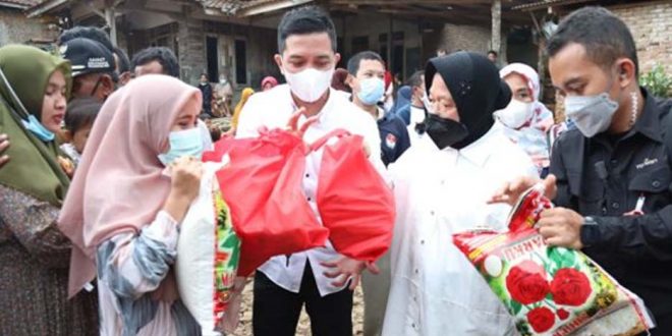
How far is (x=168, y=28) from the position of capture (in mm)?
15125

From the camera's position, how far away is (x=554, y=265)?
1.50 metres

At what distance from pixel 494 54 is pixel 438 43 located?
16.4 feet

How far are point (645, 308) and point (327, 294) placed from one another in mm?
1280

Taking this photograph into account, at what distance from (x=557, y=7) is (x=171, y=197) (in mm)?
11659

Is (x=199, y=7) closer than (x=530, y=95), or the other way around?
(x=530, y=95)

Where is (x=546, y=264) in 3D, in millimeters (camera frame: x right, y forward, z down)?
(605, 1510, 277)

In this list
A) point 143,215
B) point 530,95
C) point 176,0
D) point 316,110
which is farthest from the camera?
point 176,0

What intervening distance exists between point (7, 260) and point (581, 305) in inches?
75.3

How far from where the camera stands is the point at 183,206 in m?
1.62

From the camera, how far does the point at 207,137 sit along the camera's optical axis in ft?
7.27

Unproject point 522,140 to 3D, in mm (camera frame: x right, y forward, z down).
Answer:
(1298, 3646, -194)

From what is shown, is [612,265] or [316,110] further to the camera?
[316,110]

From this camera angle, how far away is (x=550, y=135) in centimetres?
361

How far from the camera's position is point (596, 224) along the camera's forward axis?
1.55 meters

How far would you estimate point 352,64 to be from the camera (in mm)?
4379

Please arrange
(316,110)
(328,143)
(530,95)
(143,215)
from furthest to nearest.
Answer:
(530,95), (316,110), (328,143), (143,215)

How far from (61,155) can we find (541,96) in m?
12.3

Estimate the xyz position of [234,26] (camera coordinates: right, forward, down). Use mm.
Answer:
(-2994, 15516, -4167)

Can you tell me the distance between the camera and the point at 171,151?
1698mm

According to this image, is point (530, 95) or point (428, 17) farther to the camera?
point (428, 17)

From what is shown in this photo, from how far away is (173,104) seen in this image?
1.68 metres

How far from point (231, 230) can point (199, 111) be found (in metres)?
0.45
